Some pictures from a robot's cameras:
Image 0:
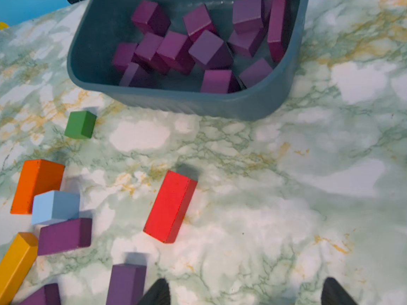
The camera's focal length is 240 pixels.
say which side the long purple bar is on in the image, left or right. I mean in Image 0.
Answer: left
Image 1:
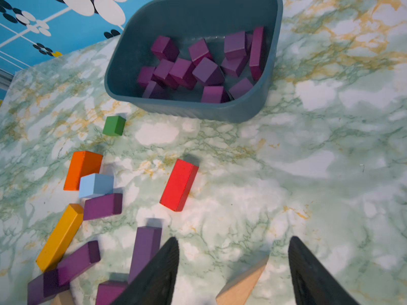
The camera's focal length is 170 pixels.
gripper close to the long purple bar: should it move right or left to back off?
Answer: right
